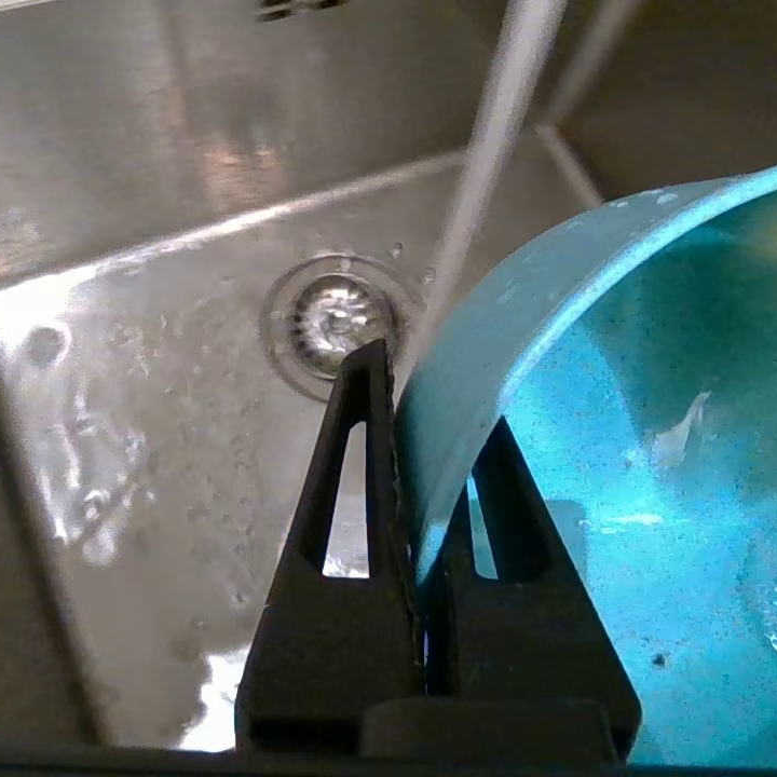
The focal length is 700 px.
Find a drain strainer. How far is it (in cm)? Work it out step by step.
Location: (339, 303)
Edge pixels: (272, 359), (397, 273)
Span in pixels = √((397 − 272)² + (359 − 273)²) = 152 px
Physical span ≈ 11.2 cm
Distance from the camera = focal length × physical span / span in pixels = 700 × 11.2 / 152 = 51.6 cm
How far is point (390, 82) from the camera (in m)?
0.44
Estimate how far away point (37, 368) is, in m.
0.46
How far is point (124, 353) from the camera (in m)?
0.47
